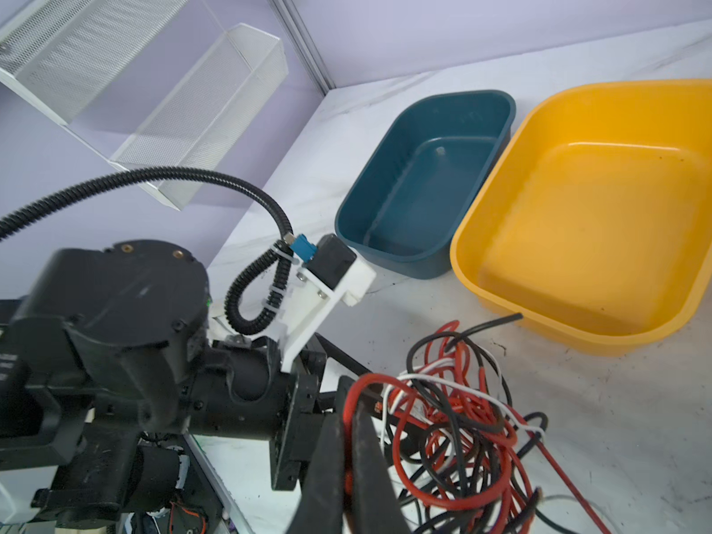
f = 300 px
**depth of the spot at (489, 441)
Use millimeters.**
176

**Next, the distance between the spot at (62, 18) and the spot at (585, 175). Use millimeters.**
709

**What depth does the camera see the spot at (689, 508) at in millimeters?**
200

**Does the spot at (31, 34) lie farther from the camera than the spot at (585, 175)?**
Yep.

